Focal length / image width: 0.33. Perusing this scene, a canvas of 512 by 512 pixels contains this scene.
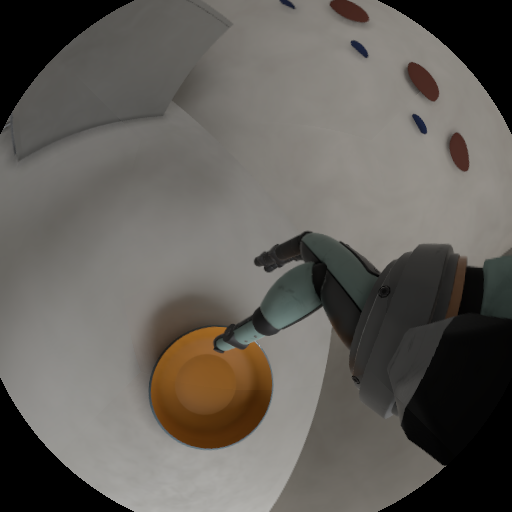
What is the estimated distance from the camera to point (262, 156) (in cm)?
79.9

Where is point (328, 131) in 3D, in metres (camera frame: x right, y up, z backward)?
(0.340, 0.584, -0.601)

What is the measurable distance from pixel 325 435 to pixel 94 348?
1.445m

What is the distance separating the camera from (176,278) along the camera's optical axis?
245mm

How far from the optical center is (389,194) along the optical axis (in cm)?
65.3

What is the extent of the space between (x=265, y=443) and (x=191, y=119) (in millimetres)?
937

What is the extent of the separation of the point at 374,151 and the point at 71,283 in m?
1.058

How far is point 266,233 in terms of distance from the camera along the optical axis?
0.460 metres

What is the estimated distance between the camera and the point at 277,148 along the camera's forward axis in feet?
2.446

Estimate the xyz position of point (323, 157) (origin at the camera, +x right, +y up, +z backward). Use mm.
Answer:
(329, 480, -693)

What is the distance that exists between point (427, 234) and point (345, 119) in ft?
2.620

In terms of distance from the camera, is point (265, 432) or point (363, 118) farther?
point (363, 118)

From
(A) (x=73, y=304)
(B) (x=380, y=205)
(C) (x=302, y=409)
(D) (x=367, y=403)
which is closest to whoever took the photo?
(D) (x=367, y=403)

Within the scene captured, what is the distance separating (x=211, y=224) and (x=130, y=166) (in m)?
0.217

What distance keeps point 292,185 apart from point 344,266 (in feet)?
2.894

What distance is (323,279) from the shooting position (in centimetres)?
7.2

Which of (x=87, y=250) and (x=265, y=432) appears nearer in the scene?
(x=87, y=250)

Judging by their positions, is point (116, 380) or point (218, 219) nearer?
point (116, 380)

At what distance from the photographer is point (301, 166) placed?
0.764m

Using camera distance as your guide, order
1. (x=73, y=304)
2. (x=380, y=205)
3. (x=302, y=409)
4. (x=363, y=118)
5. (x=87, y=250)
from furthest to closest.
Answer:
(x=380, y=205)
(x=363, y=118)
(x=302, y=409)
(x=87, y=250)
(x=73, y=304)

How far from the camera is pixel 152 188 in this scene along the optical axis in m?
0.267

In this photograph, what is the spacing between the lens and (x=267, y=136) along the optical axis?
2.362ft

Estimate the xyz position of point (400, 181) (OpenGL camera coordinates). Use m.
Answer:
(0.729, 0.376, -0.584)
